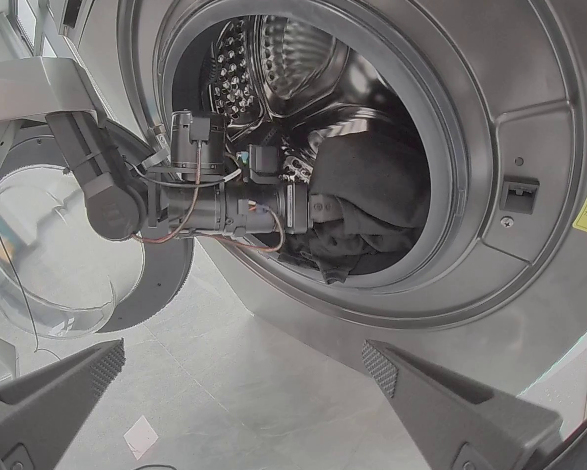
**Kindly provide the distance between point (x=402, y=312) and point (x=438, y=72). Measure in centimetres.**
23.6 cm

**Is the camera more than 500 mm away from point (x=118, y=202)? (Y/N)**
N

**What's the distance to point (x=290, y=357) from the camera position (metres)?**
0.582 m

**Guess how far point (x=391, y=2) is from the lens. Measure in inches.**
3.7 in

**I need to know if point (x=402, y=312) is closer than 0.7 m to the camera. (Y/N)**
Y

